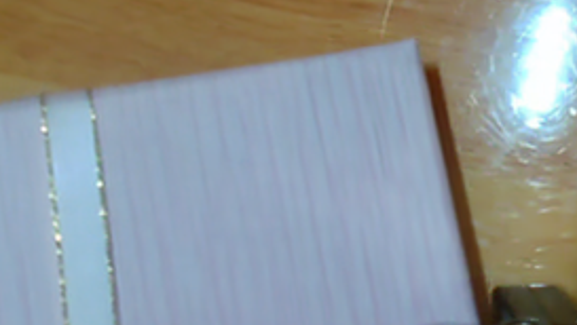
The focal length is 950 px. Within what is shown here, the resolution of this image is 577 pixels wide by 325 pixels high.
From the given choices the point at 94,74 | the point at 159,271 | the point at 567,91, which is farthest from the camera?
the point at 94,74

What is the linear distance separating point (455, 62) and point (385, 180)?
0.171 ft

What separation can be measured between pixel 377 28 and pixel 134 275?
0.088 metres

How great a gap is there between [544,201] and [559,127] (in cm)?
1.8

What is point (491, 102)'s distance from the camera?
0.233 m

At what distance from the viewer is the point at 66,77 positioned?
26.6cm

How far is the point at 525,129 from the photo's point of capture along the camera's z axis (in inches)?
9.07

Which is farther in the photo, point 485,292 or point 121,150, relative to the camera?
point 485,292

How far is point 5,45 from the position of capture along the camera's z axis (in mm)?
271

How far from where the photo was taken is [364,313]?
196mm

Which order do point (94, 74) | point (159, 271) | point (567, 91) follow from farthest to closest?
point (94, 74) > point (567, 91) > point (159, 271)

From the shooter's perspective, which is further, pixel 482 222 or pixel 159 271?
pixel 482 222

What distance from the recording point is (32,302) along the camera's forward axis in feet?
0.673

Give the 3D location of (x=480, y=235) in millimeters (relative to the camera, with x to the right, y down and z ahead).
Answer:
(47, 18, 233)

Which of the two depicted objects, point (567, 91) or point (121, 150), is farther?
point (567, 91)

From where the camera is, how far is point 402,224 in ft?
0.646

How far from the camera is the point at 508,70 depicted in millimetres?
232

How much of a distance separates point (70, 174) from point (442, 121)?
0.090 m

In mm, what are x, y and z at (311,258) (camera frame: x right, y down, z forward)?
(5, 20, 198)

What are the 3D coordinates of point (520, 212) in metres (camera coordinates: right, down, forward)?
(0.057, 0.012, 0.231)

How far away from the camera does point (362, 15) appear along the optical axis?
9.54 inches

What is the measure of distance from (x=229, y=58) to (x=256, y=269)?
0.073 meters
